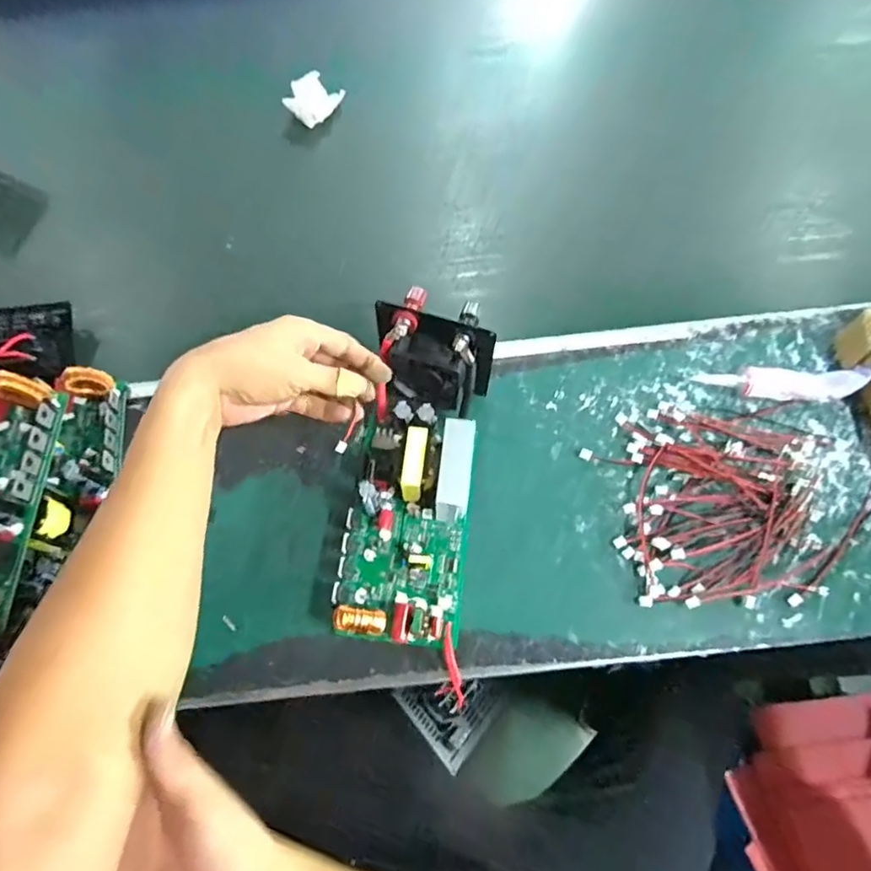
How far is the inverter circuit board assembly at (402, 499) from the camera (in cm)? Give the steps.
Endpoints: (471, 301), (439, 696)
Actual size ≈ 31.7 cm
Apparent size = √((471 − 439)² + (696 − 301)²) = 396 px
Focal length ≈ 550 px
Distance = focal length × actual size / apparent size = 550 × 31.7 / 396 = 44.0 cm
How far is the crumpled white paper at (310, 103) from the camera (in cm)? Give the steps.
Endpoints: (319, 72), (289, 111)
Actual size ≈ 5.6 cm
Apparent size = √((319 − 289)² + (111 − 72)²) = 49 px
Distance = focal length × actual size / apparent size = 550 × 5.6 / 49 = 62.9 cm
